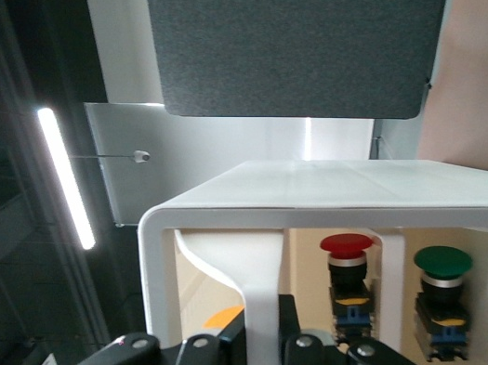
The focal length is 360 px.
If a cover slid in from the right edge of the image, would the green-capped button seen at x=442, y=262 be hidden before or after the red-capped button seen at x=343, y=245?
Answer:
Before
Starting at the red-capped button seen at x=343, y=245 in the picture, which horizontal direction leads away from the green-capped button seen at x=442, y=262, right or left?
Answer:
Left
